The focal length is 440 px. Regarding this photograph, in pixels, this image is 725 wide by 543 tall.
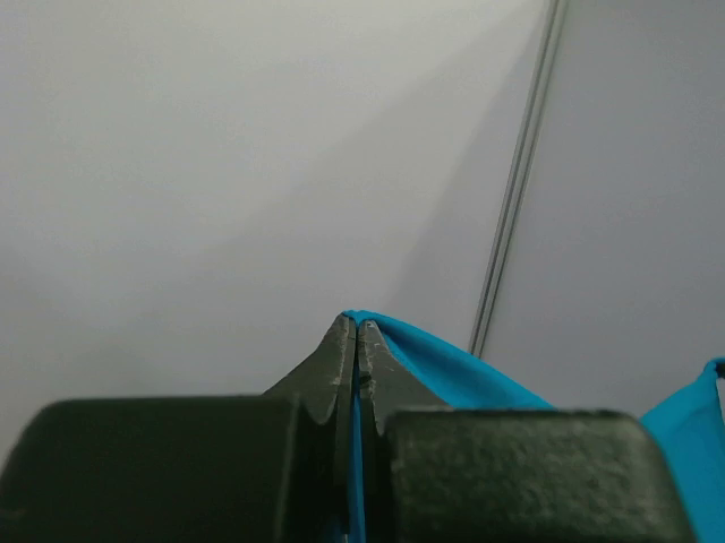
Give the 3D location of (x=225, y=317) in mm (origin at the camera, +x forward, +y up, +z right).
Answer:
(683, -65, -214)

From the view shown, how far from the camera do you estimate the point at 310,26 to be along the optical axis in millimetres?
612

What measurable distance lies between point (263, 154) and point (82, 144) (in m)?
0.222

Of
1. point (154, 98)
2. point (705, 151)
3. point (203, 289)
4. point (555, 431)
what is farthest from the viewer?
point (705, 151)

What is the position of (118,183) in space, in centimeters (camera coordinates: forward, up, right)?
(53.3, 11.2, -29.9)

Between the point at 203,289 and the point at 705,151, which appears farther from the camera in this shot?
the point at 705,151

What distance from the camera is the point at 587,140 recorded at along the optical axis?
2.778 feet

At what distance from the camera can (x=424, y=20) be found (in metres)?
0.713

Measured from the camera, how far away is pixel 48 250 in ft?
1.681

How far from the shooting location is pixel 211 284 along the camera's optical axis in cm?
64.9

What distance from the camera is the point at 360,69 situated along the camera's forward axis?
677mm

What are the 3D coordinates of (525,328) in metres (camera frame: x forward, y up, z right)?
(1.008, -0.121, 0.368)

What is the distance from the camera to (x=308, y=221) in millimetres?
710

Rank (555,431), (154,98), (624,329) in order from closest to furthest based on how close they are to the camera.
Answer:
(555,431) → (154,98) → (624,329)

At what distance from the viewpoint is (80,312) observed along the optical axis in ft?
1.829

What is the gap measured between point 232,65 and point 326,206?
0.812 ft

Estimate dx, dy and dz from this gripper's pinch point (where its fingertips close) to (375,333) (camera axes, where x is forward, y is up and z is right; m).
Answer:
(-0.020, 0.003, 0.005)

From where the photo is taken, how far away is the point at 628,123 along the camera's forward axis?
784 mm

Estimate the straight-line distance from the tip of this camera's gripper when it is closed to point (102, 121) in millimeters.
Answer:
504

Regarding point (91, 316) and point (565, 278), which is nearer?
point (91, 316)

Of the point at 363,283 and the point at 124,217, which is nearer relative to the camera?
the point at 124,217

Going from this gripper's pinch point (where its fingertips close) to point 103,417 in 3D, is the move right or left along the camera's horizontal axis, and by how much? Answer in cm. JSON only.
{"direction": "left", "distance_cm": 1.8}

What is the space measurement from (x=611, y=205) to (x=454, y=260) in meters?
0.317

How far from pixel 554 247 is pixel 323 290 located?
504 millimetres

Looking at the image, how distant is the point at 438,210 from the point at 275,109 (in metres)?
0.391

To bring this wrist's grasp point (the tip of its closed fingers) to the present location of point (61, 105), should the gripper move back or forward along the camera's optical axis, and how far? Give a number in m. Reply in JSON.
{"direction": "forward", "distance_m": 0.328}

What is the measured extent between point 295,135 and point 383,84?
0.581 feet
